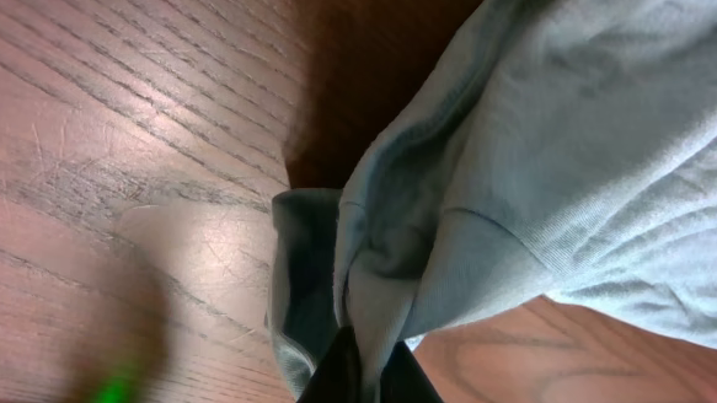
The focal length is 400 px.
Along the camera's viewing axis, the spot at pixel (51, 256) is 16.5 centimetres out.
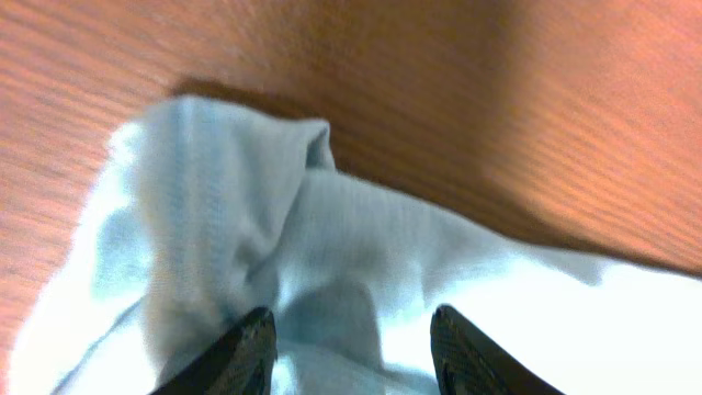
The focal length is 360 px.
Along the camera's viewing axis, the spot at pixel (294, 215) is 10.4 centimetres out.
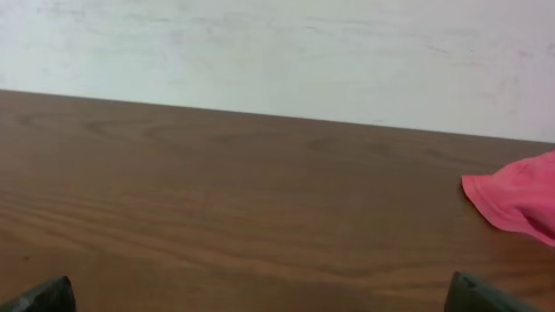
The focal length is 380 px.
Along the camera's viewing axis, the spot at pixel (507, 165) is 49.3 centimetres out.
